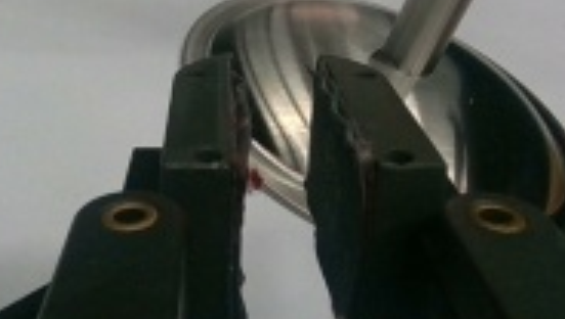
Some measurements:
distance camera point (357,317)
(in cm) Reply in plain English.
Looking through the camera, point (357,317) is about 8.4 cm away.
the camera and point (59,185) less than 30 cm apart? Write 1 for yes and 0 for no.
1
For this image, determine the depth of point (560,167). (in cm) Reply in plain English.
From the viewpoint of this photo, point (560,167) is 24.0 cm away.
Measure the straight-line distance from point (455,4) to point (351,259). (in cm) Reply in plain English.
The segment joining point (455,4) and point (351,259) has a length of 14.3 cm.
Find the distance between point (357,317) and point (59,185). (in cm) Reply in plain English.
The straight-line distance between point (357,317) and point (59,185) is 10.8 cm.
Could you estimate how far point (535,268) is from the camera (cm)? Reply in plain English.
Measured from the camera, point (535,268) is 6.7 cm away.
